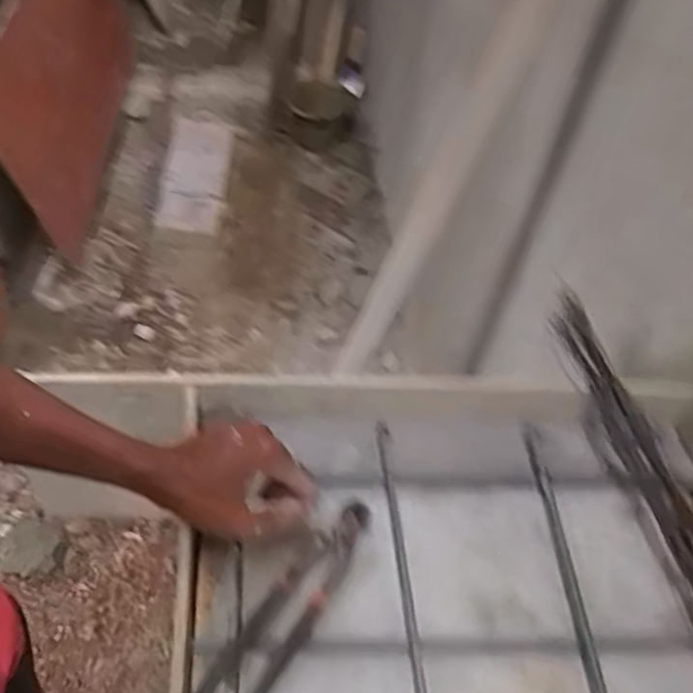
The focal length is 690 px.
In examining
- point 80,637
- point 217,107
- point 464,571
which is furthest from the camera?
point 217,107

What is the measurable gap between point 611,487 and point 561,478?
4.8cm

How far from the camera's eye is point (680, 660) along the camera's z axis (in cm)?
54.5

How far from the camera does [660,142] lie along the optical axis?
1.056 m

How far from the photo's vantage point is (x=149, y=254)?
87.10 inches

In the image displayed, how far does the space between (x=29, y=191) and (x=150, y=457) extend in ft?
6.186

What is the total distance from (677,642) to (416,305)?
1355mm

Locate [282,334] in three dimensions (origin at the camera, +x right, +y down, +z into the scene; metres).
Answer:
(-0.193, -0.033, 2.066)

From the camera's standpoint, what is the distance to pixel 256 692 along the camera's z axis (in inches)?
19.32

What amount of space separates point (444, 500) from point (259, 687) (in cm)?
23.2

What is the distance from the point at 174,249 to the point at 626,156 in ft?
4.825

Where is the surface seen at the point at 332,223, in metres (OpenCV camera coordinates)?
(-0.050, -0.407, 2.362)

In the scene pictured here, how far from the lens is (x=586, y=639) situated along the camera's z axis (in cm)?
54.6

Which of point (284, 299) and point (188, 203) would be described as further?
point (188, 203)

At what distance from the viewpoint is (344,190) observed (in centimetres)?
254.0

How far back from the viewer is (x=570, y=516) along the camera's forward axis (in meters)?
0.622

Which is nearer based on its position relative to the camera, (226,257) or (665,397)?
(665,397)

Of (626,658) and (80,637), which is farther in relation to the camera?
(80,637)

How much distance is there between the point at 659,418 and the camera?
0.701 meters

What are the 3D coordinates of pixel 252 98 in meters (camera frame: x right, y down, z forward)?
(-0.366, -0.948, 2.739)

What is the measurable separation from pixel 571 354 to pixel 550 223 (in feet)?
2.299

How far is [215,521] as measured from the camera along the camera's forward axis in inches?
20.24

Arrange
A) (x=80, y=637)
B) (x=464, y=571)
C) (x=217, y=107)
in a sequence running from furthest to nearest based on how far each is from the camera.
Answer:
(x=217, y=107), (x=80, y=637), (x=464, y=571)
